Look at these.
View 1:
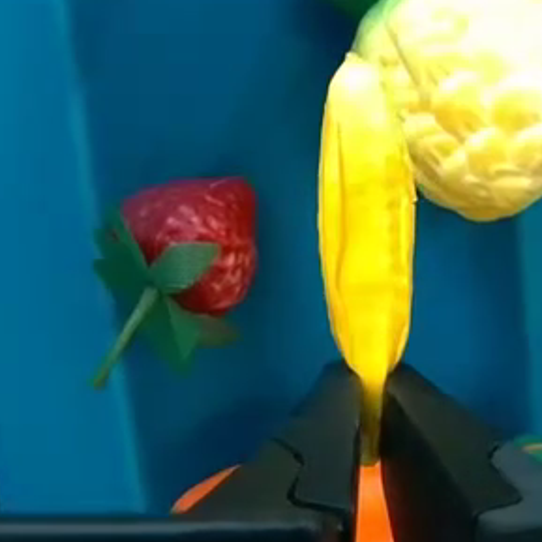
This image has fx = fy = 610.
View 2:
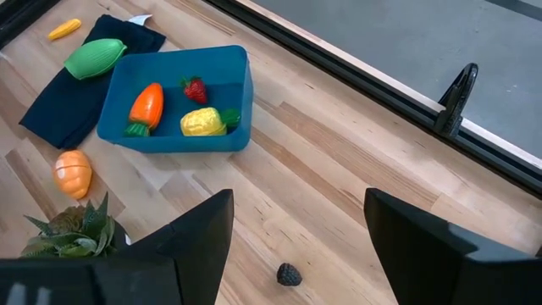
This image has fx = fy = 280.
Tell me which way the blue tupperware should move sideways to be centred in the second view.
Right

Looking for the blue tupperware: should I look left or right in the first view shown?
Left

